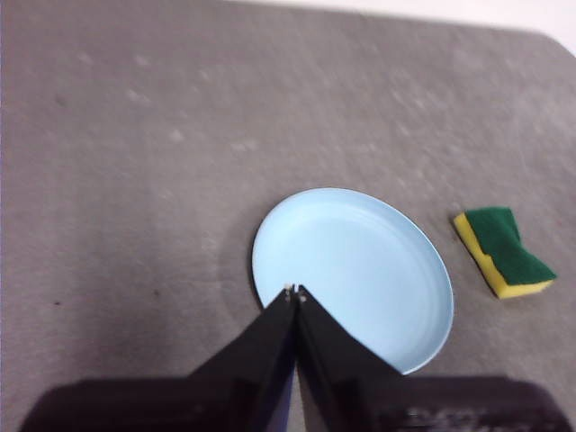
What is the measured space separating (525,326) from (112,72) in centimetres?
56.2

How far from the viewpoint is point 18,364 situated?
0.294m

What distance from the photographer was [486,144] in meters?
0.639

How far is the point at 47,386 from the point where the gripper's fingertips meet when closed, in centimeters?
25.5

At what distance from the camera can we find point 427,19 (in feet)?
2.859

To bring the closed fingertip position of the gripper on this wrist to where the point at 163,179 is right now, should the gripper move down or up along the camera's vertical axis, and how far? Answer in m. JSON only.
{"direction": "up", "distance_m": 0.066}

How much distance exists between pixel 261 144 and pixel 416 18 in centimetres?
56.6

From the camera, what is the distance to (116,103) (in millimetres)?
476

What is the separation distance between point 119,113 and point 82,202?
0.133m

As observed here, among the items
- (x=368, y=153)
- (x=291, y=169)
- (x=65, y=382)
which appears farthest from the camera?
(x=368, y=153)

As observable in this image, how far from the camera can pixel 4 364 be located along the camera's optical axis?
0.292m

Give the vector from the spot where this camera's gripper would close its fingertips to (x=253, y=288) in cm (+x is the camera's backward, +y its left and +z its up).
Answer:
(-24.8, 3.9, -4.0)

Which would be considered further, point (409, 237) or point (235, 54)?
point (235, 54)

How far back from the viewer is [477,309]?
1.443 feet

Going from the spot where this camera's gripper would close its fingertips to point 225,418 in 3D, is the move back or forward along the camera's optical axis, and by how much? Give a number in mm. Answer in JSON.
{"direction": "back", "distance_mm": 80}

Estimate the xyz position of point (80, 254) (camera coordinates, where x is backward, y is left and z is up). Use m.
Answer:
(-0.356, 0.186, -0.032)

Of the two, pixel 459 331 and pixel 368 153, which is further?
pixel 368 153

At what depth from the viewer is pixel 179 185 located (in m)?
0.429

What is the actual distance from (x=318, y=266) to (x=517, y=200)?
0.339m

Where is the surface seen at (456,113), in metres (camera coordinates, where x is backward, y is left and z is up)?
(-0.672, -0.265, 0.169)

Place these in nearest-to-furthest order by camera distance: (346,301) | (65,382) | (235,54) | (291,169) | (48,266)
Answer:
1. (65,382)
2. (48,266)
3. (346,301)
4. (291,169)
5. (235,54)

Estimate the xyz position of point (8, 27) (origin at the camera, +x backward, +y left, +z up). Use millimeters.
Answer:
(-506, 357, 236)

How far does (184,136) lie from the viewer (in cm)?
47.4

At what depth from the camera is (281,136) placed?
0.521 metres

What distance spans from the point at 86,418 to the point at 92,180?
397 mm

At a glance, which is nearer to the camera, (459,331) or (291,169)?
(459,331)

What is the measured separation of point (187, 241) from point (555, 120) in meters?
0.713
